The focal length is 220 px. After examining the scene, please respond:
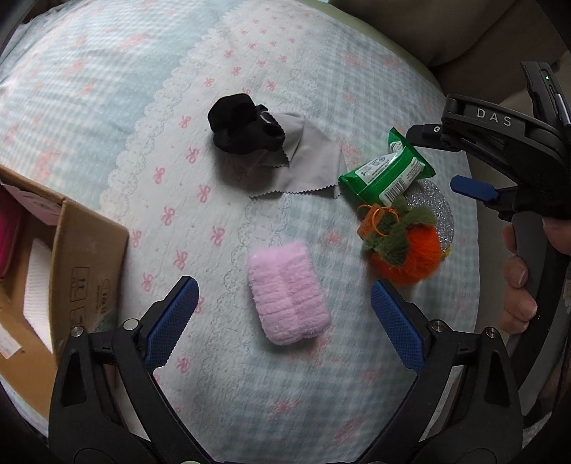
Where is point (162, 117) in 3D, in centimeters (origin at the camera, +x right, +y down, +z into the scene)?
(-12.7, -10.3, 18.3)

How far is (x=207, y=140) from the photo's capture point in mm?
194

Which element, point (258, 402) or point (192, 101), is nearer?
point (258, 402)

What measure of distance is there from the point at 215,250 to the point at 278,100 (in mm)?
175

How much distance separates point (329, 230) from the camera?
8.24 inches

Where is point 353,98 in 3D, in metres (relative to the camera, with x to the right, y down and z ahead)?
(0.093, -0.165, 0.261)

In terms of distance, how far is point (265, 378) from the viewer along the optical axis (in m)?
0.16

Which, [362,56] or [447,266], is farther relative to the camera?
[362,56]

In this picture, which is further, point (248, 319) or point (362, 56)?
point (362, 56)

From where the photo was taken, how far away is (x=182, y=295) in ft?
0.31

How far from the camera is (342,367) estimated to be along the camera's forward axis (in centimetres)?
18.2

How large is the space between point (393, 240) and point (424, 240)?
0.03 metres

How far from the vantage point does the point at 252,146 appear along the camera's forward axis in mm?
167

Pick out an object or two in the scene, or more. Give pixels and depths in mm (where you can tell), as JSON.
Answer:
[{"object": "folded pink fluffy cloth", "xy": [289, 293], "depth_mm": 145}, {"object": "checked bedspread", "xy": [214, 71], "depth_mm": 209}, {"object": "grey cloth", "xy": [307, 157], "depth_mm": 216}, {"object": "black scrunchie", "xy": [243, 123], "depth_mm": 166}, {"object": "green wipes pack", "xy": [389, 171], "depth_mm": 203}, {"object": "open cardboard box", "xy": [64, 264]}]

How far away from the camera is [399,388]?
0.19m

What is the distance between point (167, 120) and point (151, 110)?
2.7 centimetres

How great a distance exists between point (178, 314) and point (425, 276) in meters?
0.20

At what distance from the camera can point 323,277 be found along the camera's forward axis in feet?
0.65
